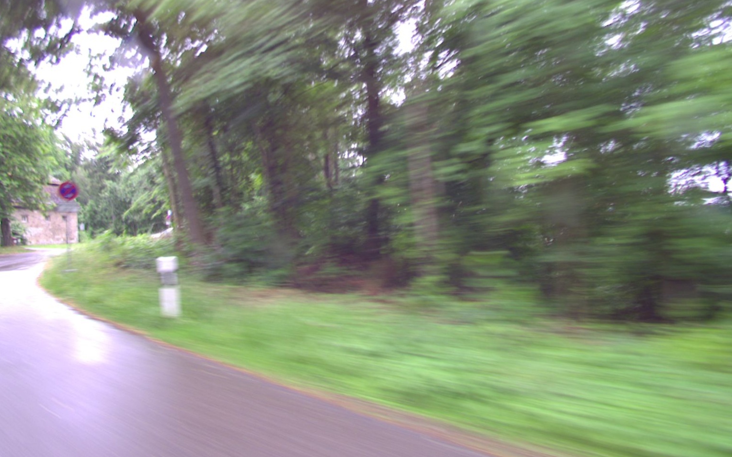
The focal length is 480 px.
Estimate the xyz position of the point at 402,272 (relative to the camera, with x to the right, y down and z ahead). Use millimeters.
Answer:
(904, 1097, 12232)

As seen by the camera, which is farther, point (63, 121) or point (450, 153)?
point (63, 121)

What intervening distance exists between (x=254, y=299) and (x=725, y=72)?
8222 millimetres

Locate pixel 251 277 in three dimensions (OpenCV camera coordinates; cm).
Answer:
(-287, 118, 1169)

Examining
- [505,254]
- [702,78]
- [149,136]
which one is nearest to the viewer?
[702,78]

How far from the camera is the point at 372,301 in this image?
1064cm

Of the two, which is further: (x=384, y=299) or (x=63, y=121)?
(x=63, y=121)

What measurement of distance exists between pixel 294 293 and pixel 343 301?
2499 mm

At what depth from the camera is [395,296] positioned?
1020cm

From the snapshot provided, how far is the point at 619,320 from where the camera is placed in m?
9.59

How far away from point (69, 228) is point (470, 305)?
63.7m

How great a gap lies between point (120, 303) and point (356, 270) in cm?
612

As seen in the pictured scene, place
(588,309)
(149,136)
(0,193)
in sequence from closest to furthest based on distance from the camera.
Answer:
(588,309)
(149,136)
(0,193)

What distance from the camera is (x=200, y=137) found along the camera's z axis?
16483mm

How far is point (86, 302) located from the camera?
30.6 ft

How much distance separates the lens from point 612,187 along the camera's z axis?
10761mm

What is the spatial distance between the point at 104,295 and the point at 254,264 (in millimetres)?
3474

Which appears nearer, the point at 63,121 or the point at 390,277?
the point at 390,277

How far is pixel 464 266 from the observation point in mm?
9458

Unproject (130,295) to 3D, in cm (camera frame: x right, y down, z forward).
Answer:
(-440, 123, 858)

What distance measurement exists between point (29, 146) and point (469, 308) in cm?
4616

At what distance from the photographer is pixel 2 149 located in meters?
36.0

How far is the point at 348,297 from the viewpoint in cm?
1160
